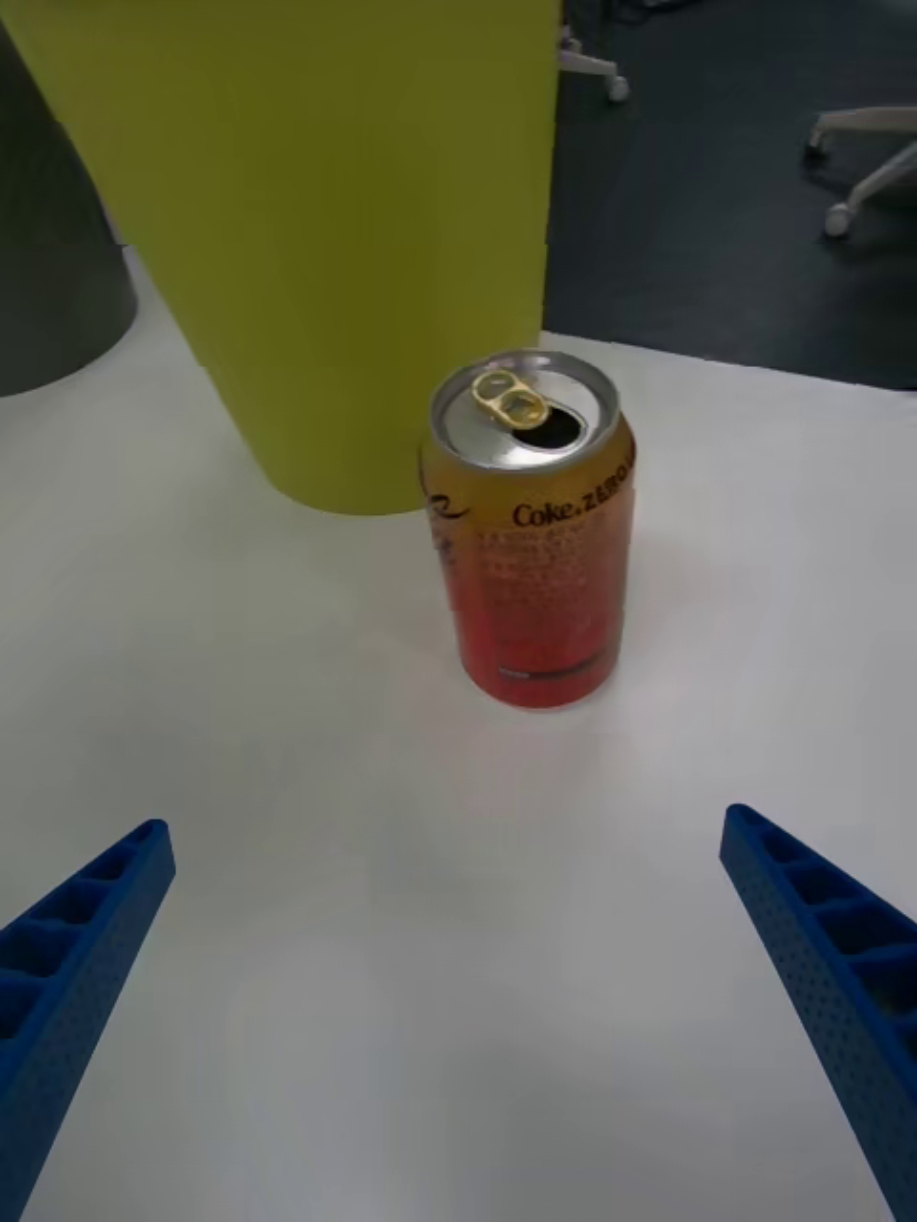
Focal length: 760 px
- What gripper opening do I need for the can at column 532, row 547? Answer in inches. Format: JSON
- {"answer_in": 2.4}
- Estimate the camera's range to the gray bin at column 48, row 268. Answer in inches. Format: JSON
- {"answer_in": 18.0}
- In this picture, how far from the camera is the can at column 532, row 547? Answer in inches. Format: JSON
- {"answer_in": 8.3}
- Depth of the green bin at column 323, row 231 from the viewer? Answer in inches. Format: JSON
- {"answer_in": 10.0}
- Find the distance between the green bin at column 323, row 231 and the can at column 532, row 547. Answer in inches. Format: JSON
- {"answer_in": 5.4}
